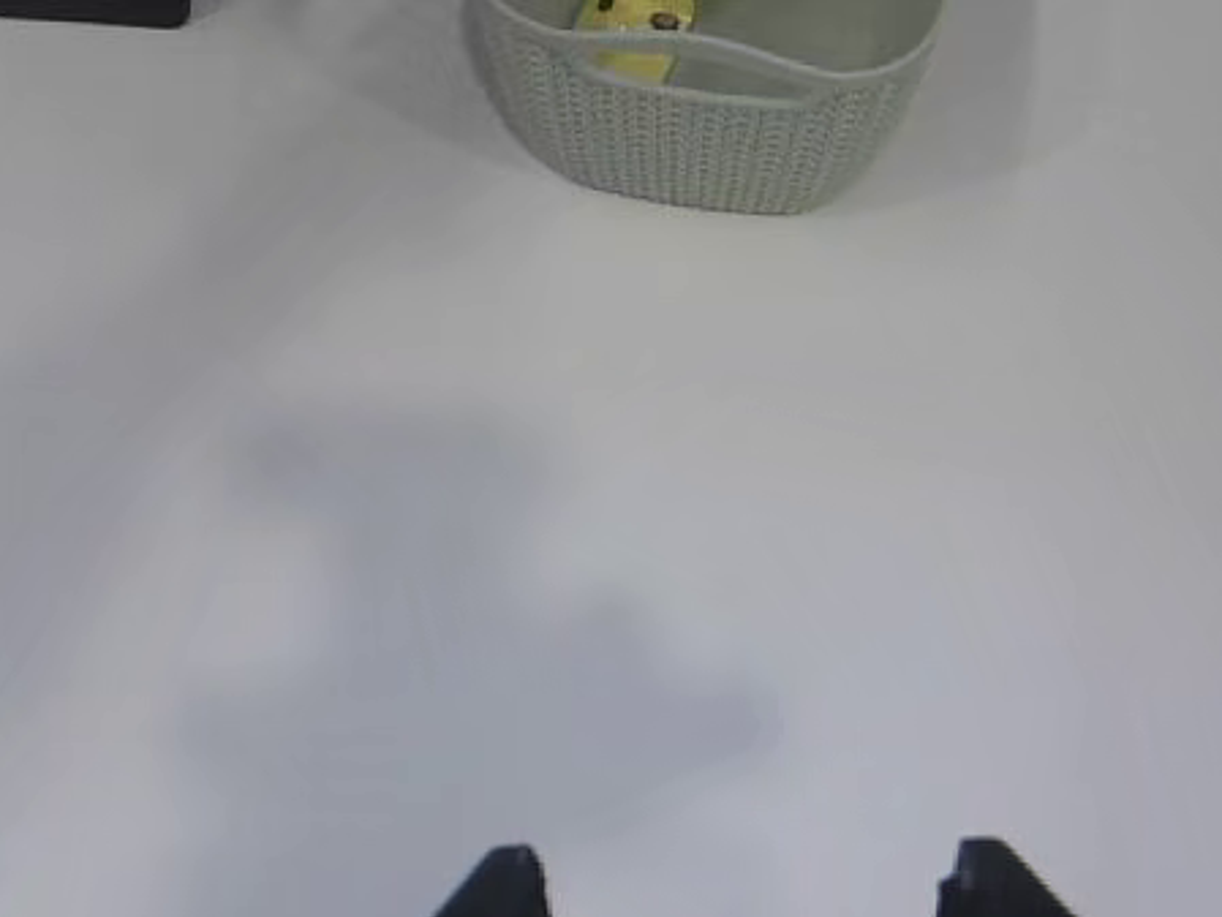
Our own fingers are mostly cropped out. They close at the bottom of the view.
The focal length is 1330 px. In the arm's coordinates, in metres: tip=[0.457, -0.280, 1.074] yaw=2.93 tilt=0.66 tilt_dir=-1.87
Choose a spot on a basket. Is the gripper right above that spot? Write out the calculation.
Basket: pixel (785, 93)
Going straight down, the gripper lands at: (654, 908)
Gap right in the picture: about 0.039 m
Gap up in the picture: about 0.245 m
Picture right, in the arm's axes = (cos(yaw), sin(yaw)) = (cos(2.93), sin(2.93)) = (-0.978, 0.210)
Picture up, in the arm's axes = (-sin(yaw), cos(yaw)) = (-0.210, -0.978)
Move = gap right * picture right + gap up * picture up = 0.039 * (-0.978, 0.210) + 0.245 * (-0.210, -0.978) = (-0.090, -0.231) m
Target = tip + move = (0.457, -0.280) + (-0.090, -0.231) = (0.367, -0.511) m
Length of the move = sqrt((-0.090)^2 + (-0.231)^2) = 0.248 m
Lined up (within 0.02 m)? 0.248 >= 0.02, so no
